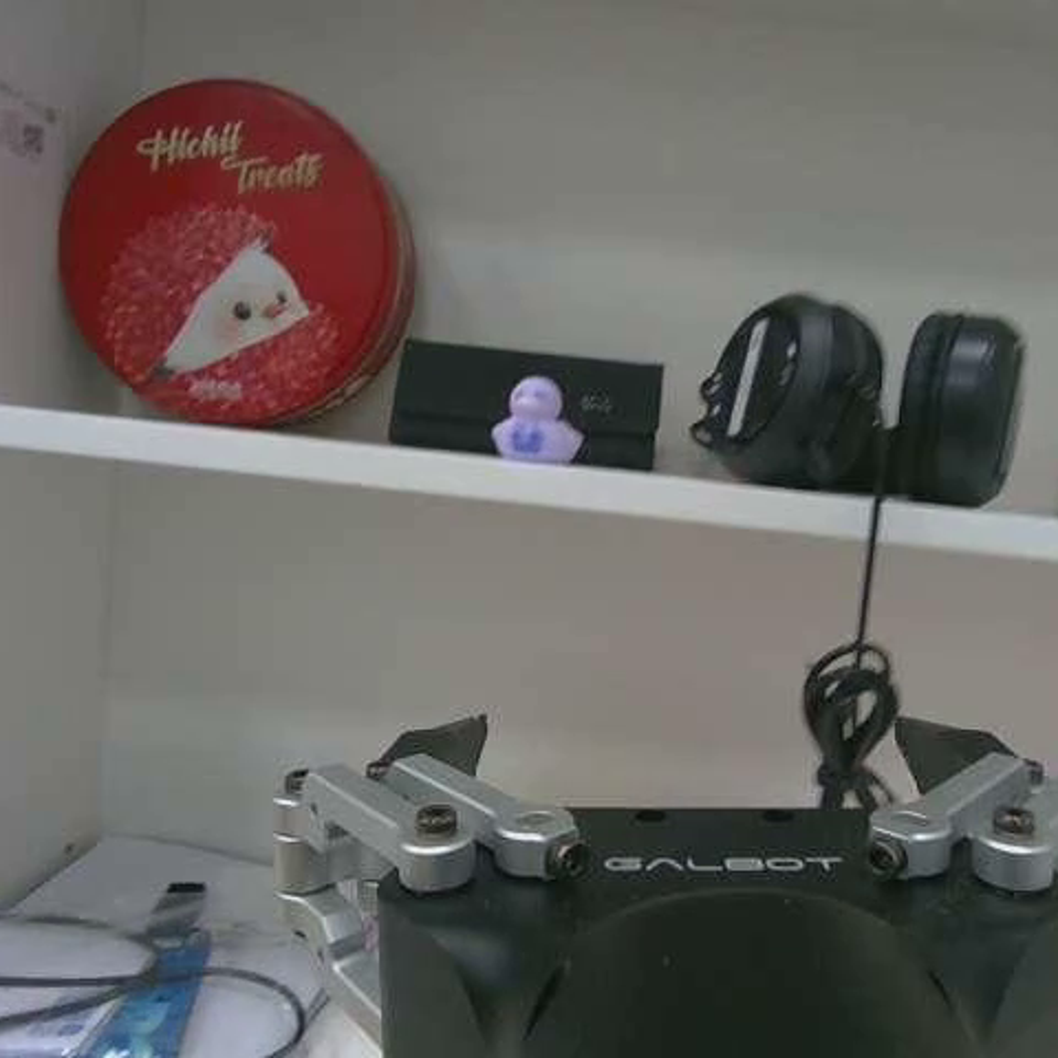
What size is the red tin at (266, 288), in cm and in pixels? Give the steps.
True size ~ 22.2 cm
Endpoints: (106, 128), (362, 384)
Size in pixels = sqrt((362 - 106)**2 + (384 - 128)**2) = 362 px
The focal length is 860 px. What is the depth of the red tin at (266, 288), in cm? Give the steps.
Depth = focal length * true size / size in pixels = 860 * 22.2 / 362 = 52.7 cm
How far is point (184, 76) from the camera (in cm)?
60.8
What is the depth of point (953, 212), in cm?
60.5
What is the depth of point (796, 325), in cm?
40.9
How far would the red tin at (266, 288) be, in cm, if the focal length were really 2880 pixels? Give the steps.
Depth = focal length * true size / size in pixels = 2880 * 22.2 / 362 = 176.6 cm
